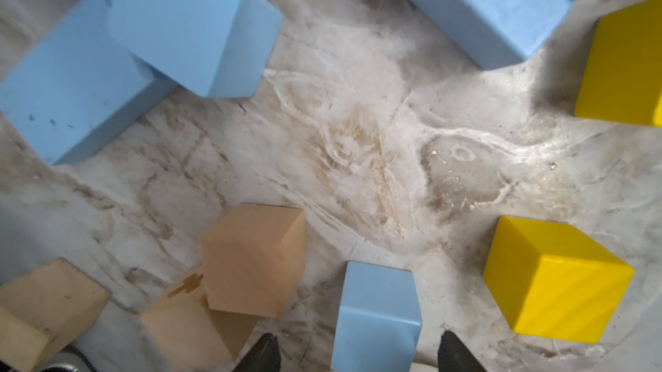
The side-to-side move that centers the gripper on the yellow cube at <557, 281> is 2.4 in to the right.
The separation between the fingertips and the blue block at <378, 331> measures 0.4 in.
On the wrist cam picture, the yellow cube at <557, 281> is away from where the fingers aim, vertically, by 1.1 in up.
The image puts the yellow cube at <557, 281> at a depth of 3.3 in.
